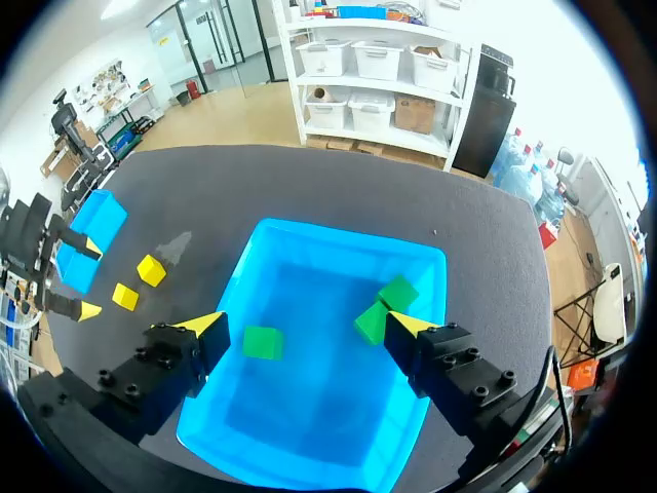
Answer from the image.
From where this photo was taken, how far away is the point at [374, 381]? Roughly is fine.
17cm
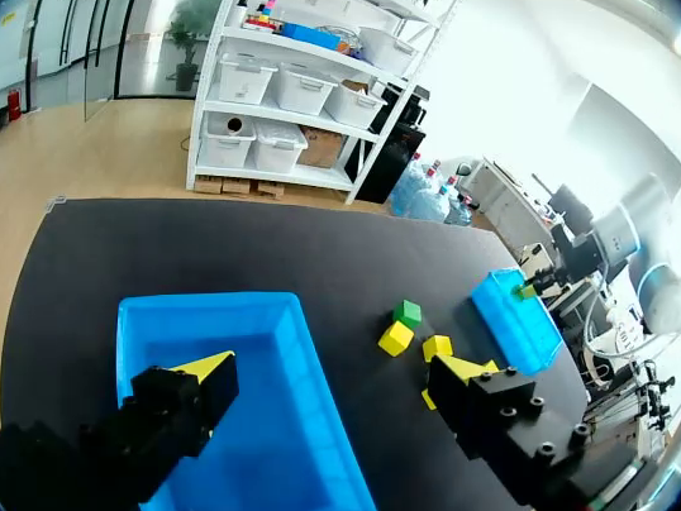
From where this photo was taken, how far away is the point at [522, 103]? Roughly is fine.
230cm
